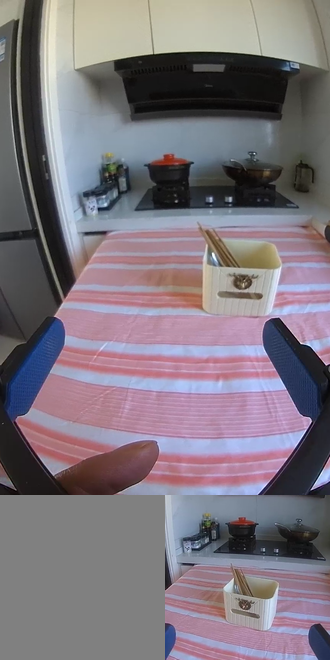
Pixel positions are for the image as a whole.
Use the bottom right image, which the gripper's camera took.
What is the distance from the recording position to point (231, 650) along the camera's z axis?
428 millimetres

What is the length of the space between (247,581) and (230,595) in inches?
4.62

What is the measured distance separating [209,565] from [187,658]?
0.69 meters

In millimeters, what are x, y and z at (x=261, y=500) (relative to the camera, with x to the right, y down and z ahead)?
(129, -689, 1319)

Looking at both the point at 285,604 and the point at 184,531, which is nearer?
the point at 285,604

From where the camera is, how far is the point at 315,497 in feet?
3.97

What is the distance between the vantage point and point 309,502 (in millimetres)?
1244

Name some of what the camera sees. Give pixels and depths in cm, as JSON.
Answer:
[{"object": "cream ribbed utensil holder", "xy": [251, 606], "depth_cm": 47.5}]

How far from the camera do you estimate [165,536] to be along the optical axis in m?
0.91

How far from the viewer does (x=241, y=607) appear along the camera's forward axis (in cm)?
48.8

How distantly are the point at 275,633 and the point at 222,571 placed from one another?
54.0cm

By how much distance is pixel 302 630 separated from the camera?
49.7 cm

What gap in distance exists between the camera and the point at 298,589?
2.423 ft

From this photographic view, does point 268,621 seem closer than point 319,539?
Yes

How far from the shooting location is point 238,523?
112.0 centimetres

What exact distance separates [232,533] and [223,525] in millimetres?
357

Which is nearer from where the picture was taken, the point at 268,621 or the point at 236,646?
the point at 236,646

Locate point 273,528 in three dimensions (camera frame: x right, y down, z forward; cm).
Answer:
(24.0, -44.2, 140.7)
